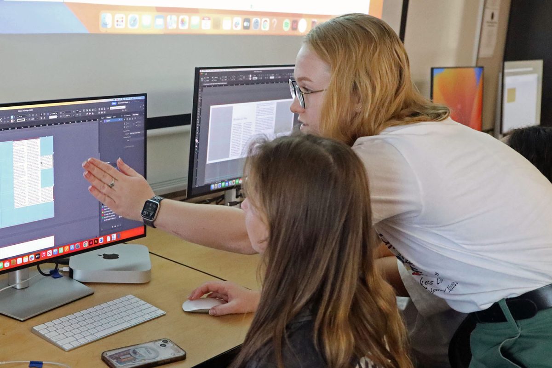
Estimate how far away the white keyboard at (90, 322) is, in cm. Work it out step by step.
Opposite edges: (32, 330), (165, 313)
Physical size ≈ 28.2 cm
Size in the image = √((165 − 32)² + (330 − 313)²) = 134 px
Focal length ≈ 620 px
Distance from the camera = focal length × physical size ÷ size in the image = 620 × 28.2 ÷ 134 = 130.5 cm
